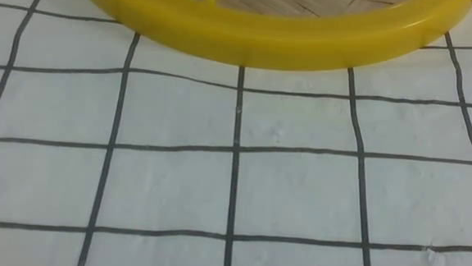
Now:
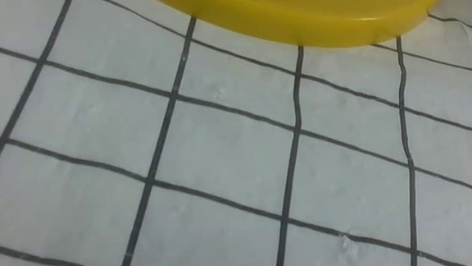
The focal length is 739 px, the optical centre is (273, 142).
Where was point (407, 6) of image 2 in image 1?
[450, 0]
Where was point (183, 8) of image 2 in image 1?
[230, 61]
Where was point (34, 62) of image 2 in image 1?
[105, 149]
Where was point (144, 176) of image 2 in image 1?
[223, 233]
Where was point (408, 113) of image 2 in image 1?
[471, 109]
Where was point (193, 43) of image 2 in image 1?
[245, 92]
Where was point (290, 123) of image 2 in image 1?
[352, 148]
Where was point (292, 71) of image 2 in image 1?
[345, 95]
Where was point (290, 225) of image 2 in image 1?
[372, 250]
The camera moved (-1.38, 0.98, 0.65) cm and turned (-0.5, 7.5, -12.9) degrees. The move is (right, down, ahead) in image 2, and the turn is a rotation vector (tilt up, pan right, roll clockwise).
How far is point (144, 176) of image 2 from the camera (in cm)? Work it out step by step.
In image 1: (223, 233)
Lens distortion: small
Without the rotation = (223, 233) rotated by (0.5, -7.5, 12.9) degrees = (106, 204)
Parallax in x = 106 − 144 = -38 px
Pixels from centre = 106 − 273 = -167 px
Depth = (focal length × move right − pixels from centre × move ahead) / parallax = (739 × (-1.38) − (-167) × 0.65) / (-38) = (-1019.82 − (-108.55)) / (-38) = -911.27 / (-38) = 24.0 cm
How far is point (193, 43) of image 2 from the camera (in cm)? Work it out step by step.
In image 1: (245, 92)
Lens distortion: small
Without the rotation = (245, 92) rotated by (0.5, -7.5, 12.9) degrees = (161, 69)
Parallax in x = 161 − 193 = -32 px
Pixels from centre = 161 − 273 = -112 px
Depth = (focal length × move right − pixels from centre × move ahead) / parallax = (739 × (-1.38) − (-112) × 0.65) / (-32) = (-1019.82 − (-72.8)) / (-32) = -947.02 / (-32) = 29.6 cm
